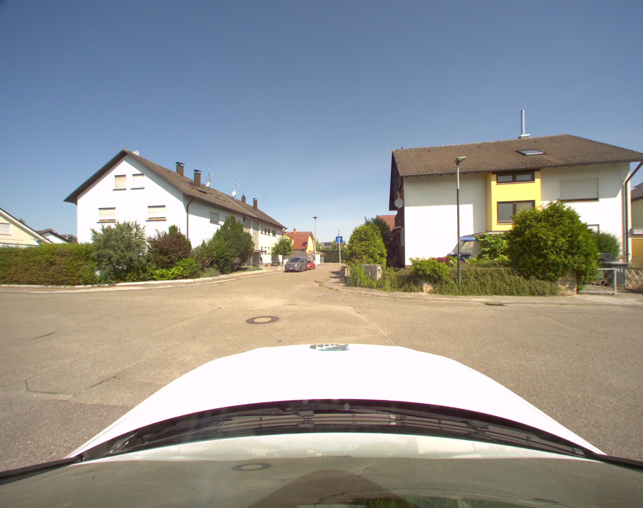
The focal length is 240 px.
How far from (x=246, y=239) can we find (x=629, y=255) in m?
26.3

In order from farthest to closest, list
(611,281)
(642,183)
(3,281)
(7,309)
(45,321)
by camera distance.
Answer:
(642,183) → (3,281) → (611,281) → (7,309) → (45,321)

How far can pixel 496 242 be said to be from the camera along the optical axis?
13.1 m

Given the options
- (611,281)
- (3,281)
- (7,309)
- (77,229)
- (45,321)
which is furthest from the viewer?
(77,229)

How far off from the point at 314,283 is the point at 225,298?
6.85m

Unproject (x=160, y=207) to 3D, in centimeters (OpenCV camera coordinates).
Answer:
(-1341, -361, 1945)

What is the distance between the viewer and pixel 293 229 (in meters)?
63.0

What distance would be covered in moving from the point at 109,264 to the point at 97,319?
991cm

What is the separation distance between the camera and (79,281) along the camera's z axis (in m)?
12.9

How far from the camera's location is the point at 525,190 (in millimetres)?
14579

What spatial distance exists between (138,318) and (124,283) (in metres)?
10.2

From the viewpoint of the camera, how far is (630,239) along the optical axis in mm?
15169

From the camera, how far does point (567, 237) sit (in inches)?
332

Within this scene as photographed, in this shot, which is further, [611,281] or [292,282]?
[292,282]

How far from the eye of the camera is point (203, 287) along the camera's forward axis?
1344cm

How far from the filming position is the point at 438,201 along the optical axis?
1633 centimetres

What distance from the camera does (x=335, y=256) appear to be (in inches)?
2995

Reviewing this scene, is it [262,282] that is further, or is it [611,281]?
[262,282]

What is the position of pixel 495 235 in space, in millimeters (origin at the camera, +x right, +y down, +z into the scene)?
(9398, -927, 13345)

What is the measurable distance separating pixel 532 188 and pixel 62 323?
21.5 metres

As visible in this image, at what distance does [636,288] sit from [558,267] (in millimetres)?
3497

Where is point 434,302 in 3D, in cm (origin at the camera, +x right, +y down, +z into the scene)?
(363, 164, 800)
